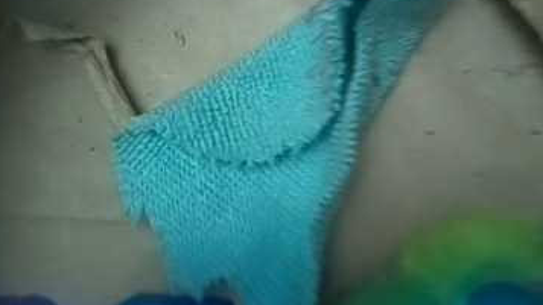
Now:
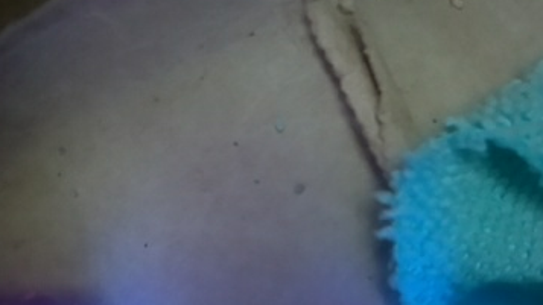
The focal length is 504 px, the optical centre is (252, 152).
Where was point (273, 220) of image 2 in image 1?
[82, 170]
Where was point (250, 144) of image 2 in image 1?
[69, 130]
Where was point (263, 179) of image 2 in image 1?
[76, 148]
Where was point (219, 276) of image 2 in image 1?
[57, 201]
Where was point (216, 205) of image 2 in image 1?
[54, 163]
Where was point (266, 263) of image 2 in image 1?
[80, 192]
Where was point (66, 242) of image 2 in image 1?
out of view
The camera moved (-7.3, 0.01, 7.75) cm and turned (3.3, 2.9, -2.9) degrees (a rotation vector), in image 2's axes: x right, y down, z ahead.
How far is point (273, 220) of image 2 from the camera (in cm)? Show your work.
Same point in image 1: (82, 170)
Lens distortion: small
Without the rotation = (82, 170) rotated by (-3.3, -2.9, 2.9) degrees = (51, 190)
Disparity in x = 51 − 273 = -222 px
Pixels from centre = 51 − 252 = -201 px
Depth = (focal length × move right − pixels from centre × move ahead) ÷ disparity = (504 × (-7.3) − (-201) × 7.75) ÷ (-222) = (-3679.2 − (-1557.75)) ÷ (-222) = -2121.45 ÷ (-222) = 9.6 cm
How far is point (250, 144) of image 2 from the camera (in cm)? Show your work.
Same point in image 1: (69, 130)
Lens distortion: small
Without the rotation = (69, 130) rotated by (-3.3, -2.9, 2.9) degrees = (40, 149)
Disparity in x = 40 − 250 = -210 px
Pixels from centre = 40 − 252 = -212 px
Depth = (focal length × move right − pixels from centre × move ahead) ÷ disparity = (504 × (-7.3) − (-212) × 7.75) ÷ (-210) = (-3679.2 − (-1643)) ÷ (-210) = -2036.2 ÷ (-210) = 9.7 cm
